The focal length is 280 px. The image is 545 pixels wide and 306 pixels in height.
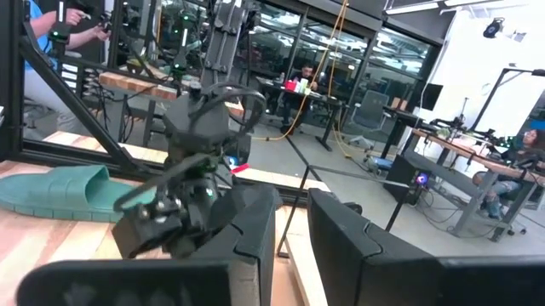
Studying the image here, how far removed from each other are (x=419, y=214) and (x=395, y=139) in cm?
144.5

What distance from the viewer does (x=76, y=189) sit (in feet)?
1.406

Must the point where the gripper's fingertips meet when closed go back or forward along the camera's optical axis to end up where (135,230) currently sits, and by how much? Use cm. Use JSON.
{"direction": "forward", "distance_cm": 12.5}

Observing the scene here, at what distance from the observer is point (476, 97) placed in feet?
14.316

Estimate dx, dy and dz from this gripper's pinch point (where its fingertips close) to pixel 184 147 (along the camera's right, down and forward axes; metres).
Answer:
(-0.095, -0.022, 0.161)

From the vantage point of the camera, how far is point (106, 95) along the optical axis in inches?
60.99

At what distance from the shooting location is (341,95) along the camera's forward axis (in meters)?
4.805

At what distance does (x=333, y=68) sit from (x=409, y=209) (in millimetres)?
2621

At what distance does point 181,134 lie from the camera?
25.7 cm

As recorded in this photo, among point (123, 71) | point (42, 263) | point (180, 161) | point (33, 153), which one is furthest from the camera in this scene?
point (123, 71)

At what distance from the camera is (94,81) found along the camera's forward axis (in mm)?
1519

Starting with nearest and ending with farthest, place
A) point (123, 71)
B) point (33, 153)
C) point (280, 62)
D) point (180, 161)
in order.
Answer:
point (180, 161), point (33, 153), point (123, 71), point (280, 62)

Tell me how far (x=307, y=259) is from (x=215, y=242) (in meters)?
0.413

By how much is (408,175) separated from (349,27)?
8.812 feet

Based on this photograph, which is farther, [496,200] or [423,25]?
[423,25]

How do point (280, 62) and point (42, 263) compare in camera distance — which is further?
point (280, 62)

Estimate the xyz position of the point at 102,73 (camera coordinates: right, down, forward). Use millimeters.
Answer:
(-885, -406, 1450)

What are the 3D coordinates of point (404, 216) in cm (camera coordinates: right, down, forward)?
(142.1, 70.2, 294.9)

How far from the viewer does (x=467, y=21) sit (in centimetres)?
452.4

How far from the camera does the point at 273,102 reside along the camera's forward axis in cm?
444.5

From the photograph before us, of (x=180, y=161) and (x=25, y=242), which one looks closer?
(x=180, y=161)

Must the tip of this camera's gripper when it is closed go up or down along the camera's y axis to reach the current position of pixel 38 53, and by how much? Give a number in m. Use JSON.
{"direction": "up", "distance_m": 0.189}

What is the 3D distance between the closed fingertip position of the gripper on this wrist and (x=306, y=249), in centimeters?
38.6

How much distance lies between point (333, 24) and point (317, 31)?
0.953ft

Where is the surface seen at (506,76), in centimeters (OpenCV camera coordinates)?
(300.7, -94.3, 351.1)

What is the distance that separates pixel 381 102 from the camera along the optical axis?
4518 millimetres

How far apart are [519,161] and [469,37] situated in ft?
8.787
